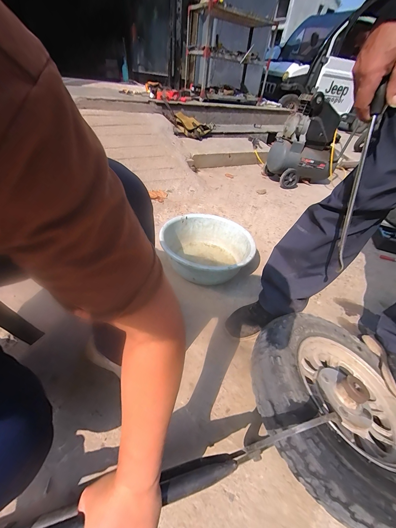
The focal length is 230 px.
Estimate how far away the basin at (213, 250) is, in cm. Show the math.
Endpoints: (161, 248), (256, 248)
True span ≈ 38.6 cm
Apparent span = 256 - 161 = 95 px
Distance = focal length * true span / apparent span = 230 * 38.6 / 95 = 93.5 cm
